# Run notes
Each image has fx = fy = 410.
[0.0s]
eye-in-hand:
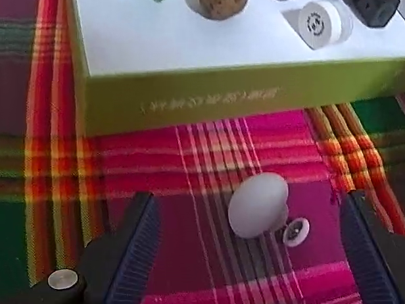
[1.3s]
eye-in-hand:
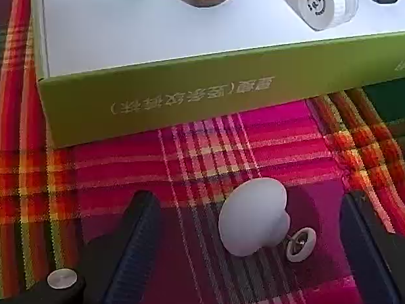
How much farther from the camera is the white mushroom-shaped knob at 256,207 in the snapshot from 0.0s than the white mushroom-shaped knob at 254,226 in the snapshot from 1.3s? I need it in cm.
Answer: 2.4
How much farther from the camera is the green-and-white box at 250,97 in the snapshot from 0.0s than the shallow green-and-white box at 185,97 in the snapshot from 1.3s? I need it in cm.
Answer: 3.3
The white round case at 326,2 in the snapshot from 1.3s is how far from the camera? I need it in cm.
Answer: 18.9
